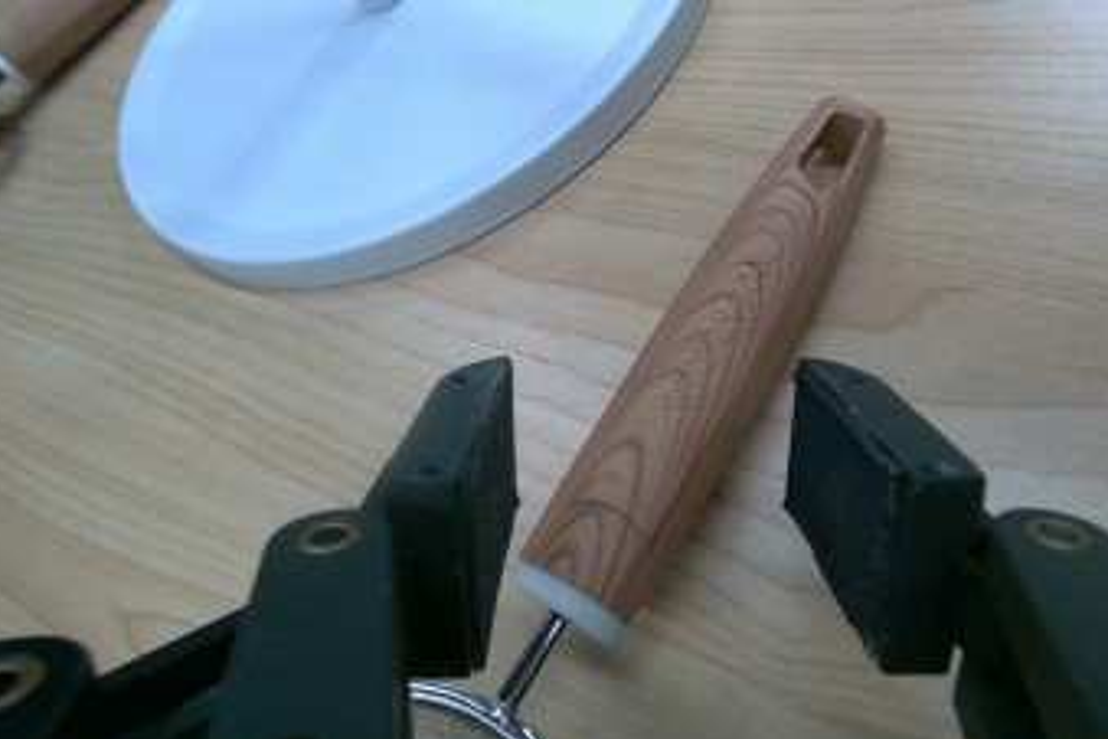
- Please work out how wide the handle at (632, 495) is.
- The physical width of the handle at (632, 495) comes out to 2.3cm.
